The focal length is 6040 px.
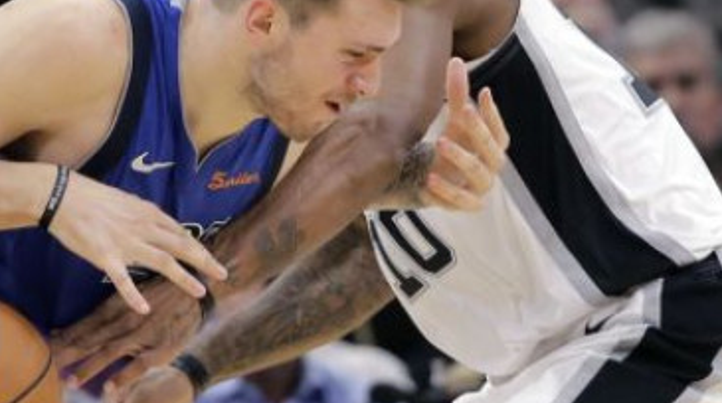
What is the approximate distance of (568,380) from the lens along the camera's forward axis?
12412mm

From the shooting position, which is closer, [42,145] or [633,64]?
[42,145]

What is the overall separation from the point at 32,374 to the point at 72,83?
0.59 meters

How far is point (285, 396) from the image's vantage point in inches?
712

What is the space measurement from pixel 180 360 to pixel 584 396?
34.1 inches

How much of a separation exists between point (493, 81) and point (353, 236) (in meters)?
0.98

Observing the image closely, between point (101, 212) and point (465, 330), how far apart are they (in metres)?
2.21

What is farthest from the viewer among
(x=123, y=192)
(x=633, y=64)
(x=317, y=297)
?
(x=633, y=64)

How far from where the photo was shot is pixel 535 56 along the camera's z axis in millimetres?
12473

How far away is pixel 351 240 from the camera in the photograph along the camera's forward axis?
13386mm

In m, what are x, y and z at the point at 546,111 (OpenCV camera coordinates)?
(0.39, -0.19, 12.52)

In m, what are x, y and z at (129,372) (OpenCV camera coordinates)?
(-0.47, 0.34, 12.16)

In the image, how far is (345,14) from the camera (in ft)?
37.3

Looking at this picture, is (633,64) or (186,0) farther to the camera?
(633,64)

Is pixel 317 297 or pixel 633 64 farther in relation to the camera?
pixel 633 64

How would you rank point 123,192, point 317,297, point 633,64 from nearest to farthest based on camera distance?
point 123,192 → point 317,297 → point 633,64

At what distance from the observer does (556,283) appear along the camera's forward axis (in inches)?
498

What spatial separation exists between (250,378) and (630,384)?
5.72 m

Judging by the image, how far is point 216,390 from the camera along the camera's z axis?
17973 millimetres

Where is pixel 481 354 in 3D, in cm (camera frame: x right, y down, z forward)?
(26, 33, 1302)

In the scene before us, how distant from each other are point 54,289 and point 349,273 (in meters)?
1.48

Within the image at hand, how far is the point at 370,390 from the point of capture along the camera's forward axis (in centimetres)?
1618

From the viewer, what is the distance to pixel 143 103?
11.5 meters
